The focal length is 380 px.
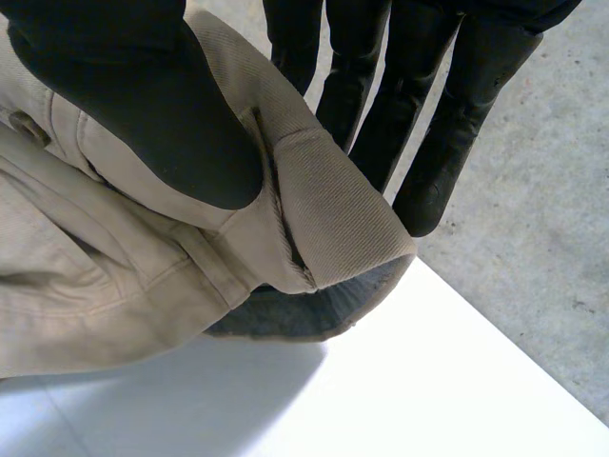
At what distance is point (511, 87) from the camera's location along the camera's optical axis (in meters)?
0.526

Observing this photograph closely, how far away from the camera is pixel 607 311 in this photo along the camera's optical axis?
0.515 metres

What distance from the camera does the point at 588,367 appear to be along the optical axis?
53.7 cm

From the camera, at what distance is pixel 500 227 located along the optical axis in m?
0.561

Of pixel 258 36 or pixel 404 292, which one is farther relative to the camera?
pixel 258 36

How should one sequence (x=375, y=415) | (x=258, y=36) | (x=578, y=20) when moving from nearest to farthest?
1. (x=375, y=415)
2. (x=578, y=20)
3. (x=258, y=36)

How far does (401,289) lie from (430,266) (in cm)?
12.0

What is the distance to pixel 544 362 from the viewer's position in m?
0.562

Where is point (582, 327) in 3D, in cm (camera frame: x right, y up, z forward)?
(40.4, -14.7, 53.2)

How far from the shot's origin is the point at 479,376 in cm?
48.7

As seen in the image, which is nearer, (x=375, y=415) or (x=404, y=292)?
(x=375, y=415)

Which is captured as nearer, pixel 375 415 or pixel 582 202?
pixel 375 415

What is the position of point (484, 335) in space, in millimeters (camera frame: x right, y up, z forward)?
(273, -164, 553)

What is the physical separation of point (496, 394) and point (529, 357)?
13.4 centimetres

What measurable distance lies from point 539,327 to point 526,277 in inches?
3.12

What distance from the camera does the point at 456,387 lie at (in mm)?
455

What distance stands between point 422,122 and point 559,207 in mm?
229

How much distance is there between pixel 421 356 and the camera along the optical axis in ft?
1.512

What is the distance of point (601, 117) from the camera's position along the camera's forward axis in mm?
485

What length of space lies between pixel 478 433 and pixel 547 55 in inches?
19.33

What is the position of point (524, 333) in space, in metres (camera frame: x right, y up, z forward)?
(0.342, -0.166, 0.569)

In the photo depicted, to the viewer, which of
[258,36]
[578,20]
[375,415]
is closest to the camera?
[375,415]

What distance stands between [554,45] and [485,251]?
0.298 meters
